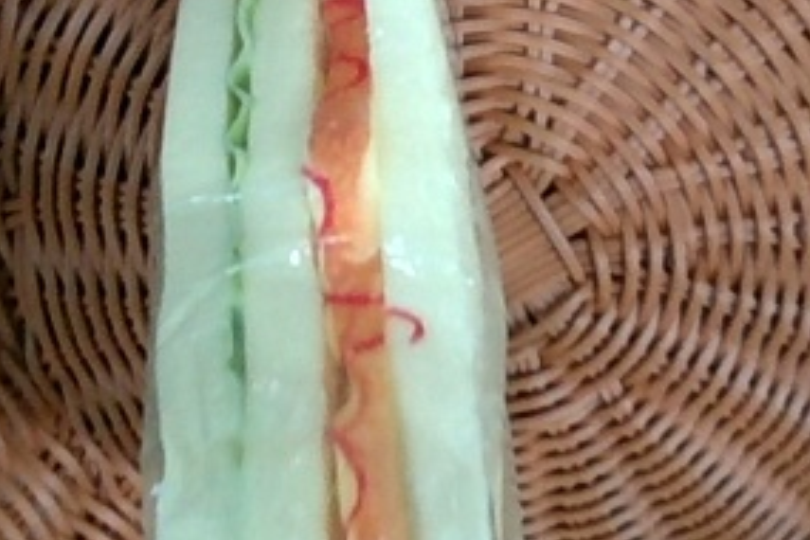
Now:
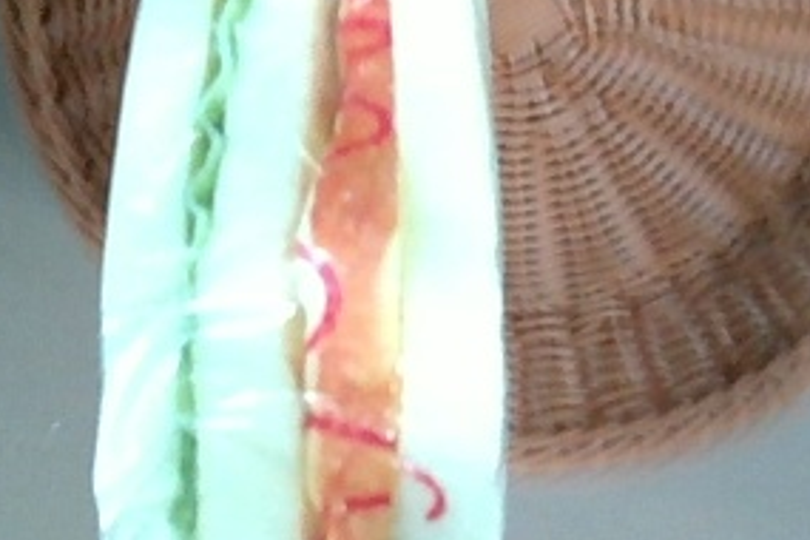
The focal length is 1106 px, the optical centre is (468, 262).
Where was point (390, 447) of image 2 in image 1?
moved
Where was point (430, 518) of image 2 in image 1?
moved
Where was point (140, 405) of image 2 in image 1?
moved
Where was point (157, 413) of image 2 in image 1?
moved
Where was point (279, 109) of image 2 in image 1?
moved
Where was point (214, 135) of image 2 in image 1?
moved
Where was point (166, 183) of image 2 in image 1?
moved
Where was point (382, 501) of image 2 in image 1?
moved
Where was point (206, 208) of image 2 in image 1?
moved
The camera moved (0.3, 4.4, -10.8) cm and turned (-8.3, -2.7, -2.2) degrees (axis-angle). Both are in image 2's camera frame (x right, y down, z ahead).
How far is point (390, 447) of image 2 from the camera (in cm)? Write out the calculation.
In image 1: it moved, so can't triangulate
Depth: about 11.7 cm
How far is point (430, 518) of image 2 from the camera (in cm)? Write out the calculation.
In image 1: it moved, so can't triangulate
Depth: about 11.6 cm
